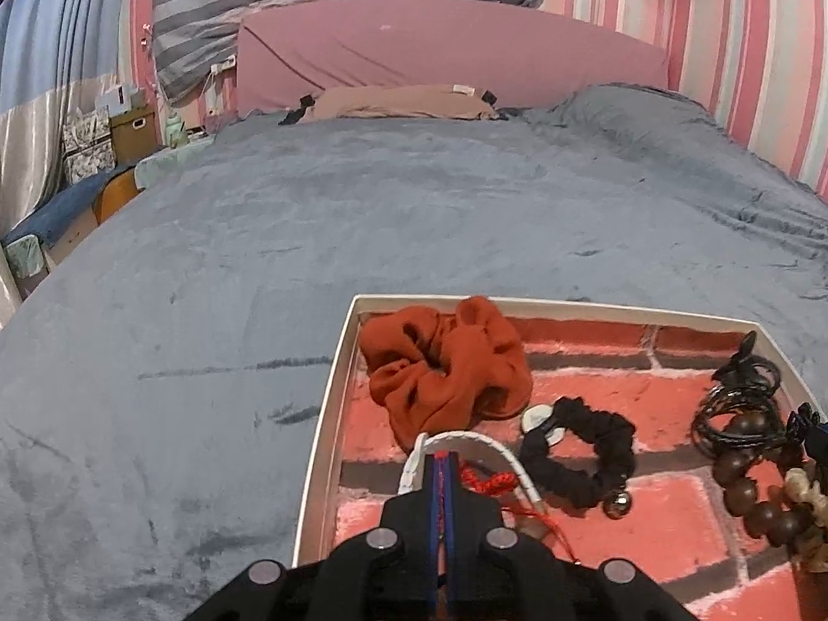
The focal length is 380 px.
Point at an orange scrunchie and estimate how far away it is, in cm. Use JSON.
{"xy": [444, 367], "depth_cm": 17.4}
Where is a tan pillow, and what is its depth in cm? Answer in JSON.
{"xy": [394, 100], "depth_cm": 113.1}
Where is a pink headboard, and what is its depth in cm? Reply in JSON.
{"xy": [450, 47], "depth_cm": 114.7}
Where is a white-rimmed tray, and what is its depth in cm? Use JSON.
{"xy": [327, 419], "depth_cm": 16.1}
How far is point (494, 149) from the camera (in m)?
0.687
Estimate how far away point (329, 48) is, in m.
1.090
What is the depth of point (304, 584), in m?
0.069
